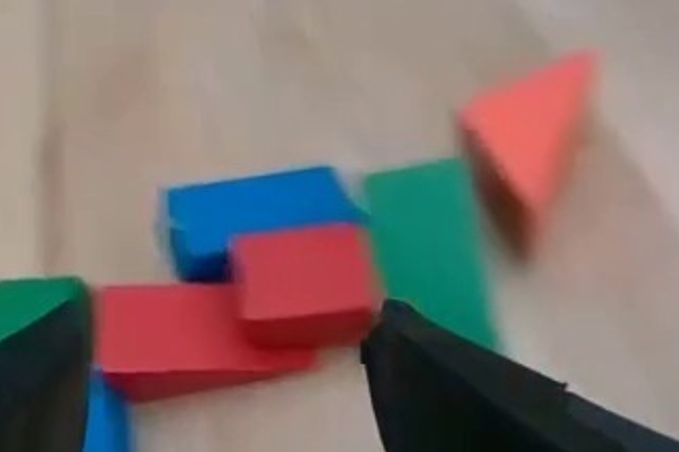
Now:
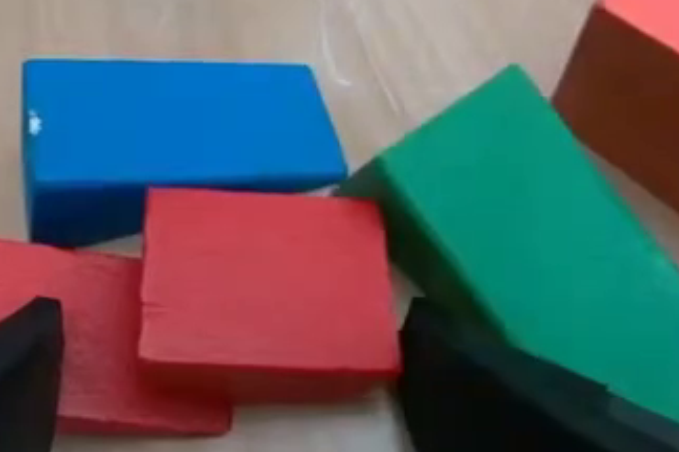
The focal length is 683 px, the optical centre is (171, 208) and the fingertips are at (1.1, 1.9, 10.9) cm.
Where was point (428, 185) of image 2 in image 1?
[389, 217]
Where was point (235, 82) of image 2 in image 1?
[287, 174]
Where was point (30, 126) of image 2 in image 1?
[176, 226]
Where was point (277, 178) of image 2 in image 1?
[312, 224]
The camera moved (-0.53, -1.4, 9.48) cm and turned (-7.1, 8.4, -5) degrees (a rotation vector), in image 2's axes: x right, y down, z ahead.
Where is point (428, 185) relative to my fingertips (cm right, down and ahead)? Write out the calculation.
In image 1: (389, 217)
Lens distortion: small
Without the rotation = (389, 217) rotated by (7.1, -8.4, 5) degrees = (286, 147)
Parallax in x = 286 - 428 = -142 px
Pixels from centre = 286 - 171 = 115 px
Depth = (focal length × move right - pixels from centre × move ahead) / parallax = (683 × (-0.53) - 115 × 9.48) / (-142) = (-361.99 - 1090.2) / (-142) = -1452.19 / (-142) = 10.2 cm
Right of the camera = (x - centre x) × depth / focal length = (428 - 171) × 10.2 / 683 = 3.8 cm
Down from the camera = (y - centre y) × depth / focal length = (185 - 208) × 10.2 / 683 = -0.3 cm
Offset = (right, down, depth) - fingertips = (3.8, -0.3, 10.2) - (1.1, 1.9, 10.9) = (2.7, -2.2, -0.7) cm
Between the fingers? no
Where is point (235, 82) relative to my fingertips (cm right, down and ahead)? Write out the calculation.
In image 1: (287, 174)
Lens distortion: small
Without the rotation = (287, 174) rotated by (7.1, -8.4, 5) degrees = (193, 95)
Parallax in x = 193 - 235 = -42 px
Pixels from centre = 193 - 171 = 22 px
Depth = (focal length × move right - pixels from centre × move ahead) / parallax = (683 × (-0.53) - 22 × 9.48) / (-42) = (-361.99 - 208.56) / (-42) = -570.55 / (-42) = 13.6 cm
Right of the camera = (x - centre x) × depth / focal length = (235 - 171) × 13.6 / 683 = 1.3 cm
Down from the camera = (y - centre y) × depth / focal length = (82 - 208) × 13.6 / 683 = -2.5 cm
Offset = (right, down, depth) - fingertips = (1.3, -2.5, 13.6) - (1.1, 1.9, 10.9) = (0.2, -4.4, 2.7) cm
Between the fingers? no
